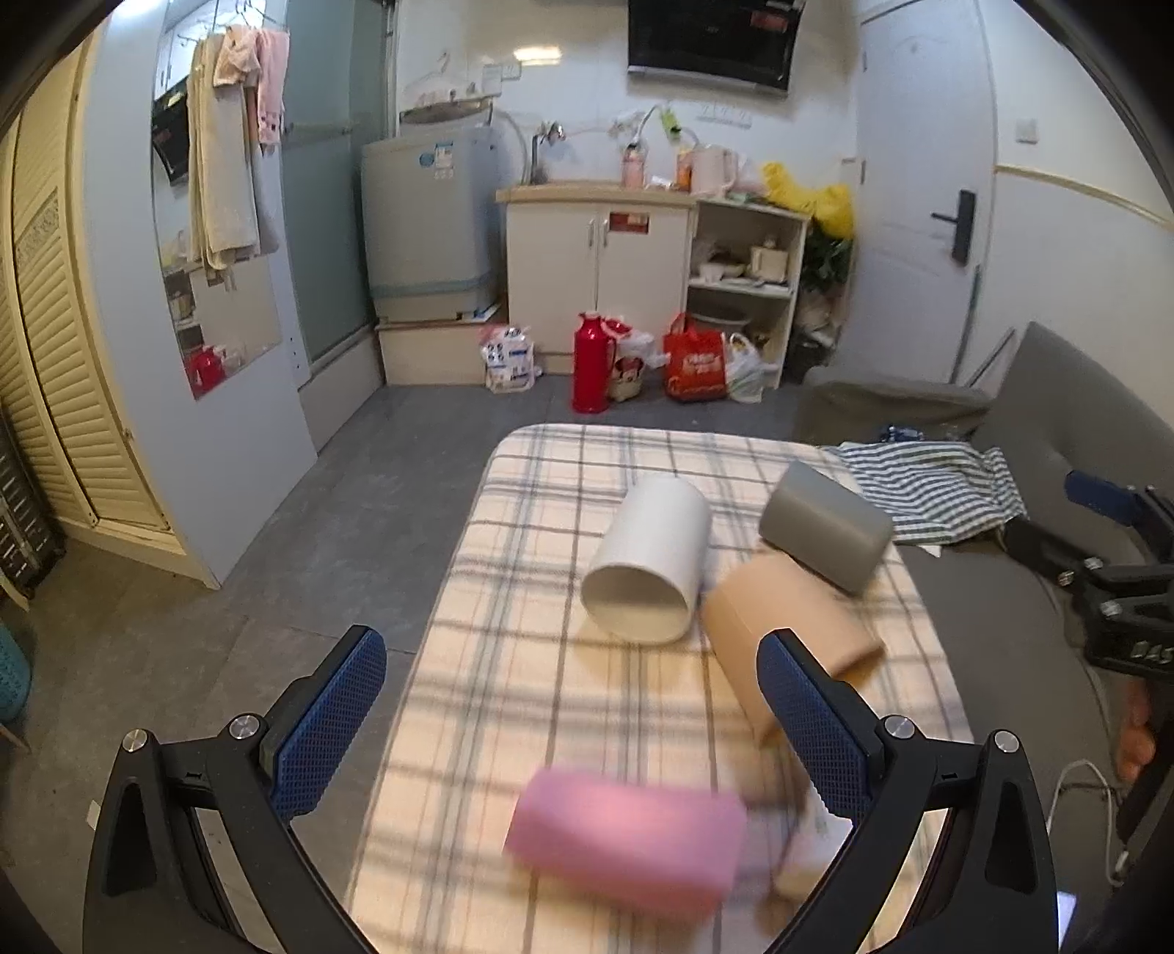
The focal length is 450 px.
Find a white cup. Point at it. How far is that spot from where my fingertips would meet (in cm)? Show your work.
Where the fingertips would meet: pixel (569, 620), depth ≈ 13.1 cm
White cup: pixel (650, 562), depth ≈ 24.6 cm
Ahead = object depth - fingertip depth = 24.6 - 13.1 = 11.5 cm
Right of the fingertips ≈ 4.4 cm
Down from the fingertips ≈ -0.2 cm
Distance = √(ahead² + right² + down²) = √(11.5² + 4.4² + (-0.2)²) = 12.3 cm
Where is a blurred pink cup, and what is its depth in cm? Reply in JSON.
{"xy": [624, 837], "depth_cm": 14.2}
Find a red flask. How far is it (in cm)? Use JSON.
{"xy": [591, 364], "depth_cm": 147.4}
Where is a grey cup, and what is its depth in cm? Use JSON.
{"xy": [826, 525], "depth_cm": 29.5}
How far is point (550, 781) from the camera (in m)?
0.168
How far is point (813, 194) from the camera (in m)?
1.360
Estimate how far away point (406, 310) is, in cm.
160.6
